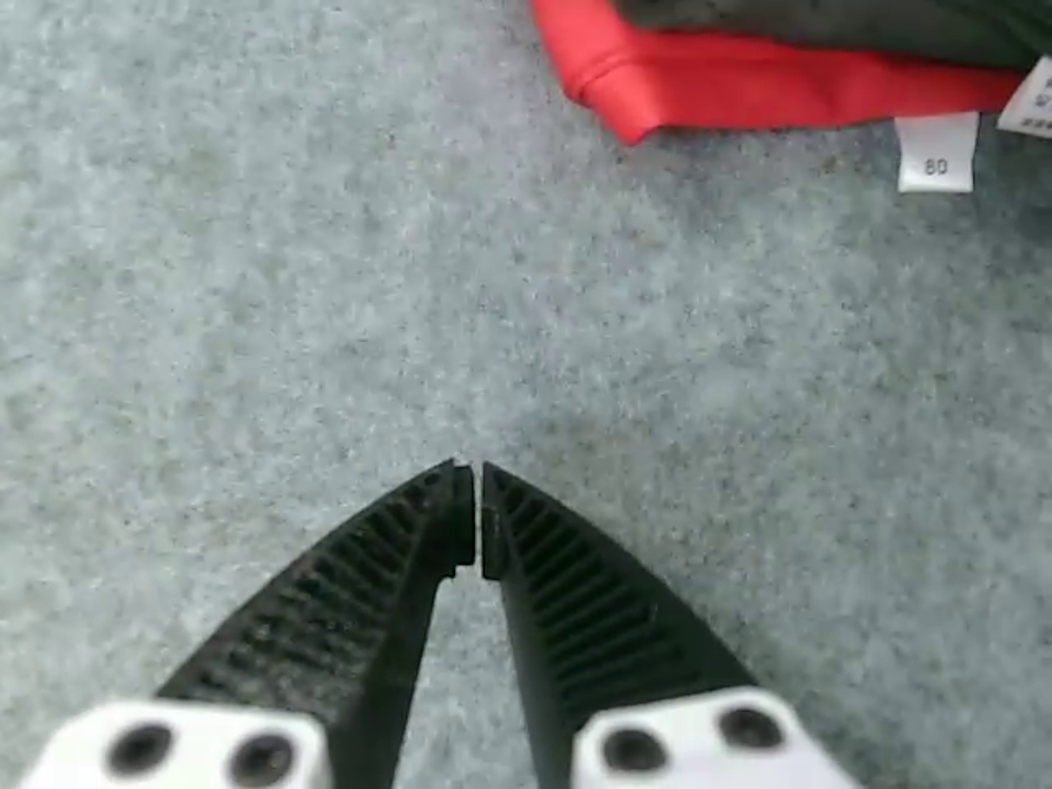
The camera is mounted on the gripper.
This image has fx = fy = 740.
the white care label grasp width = 13 millimeters.
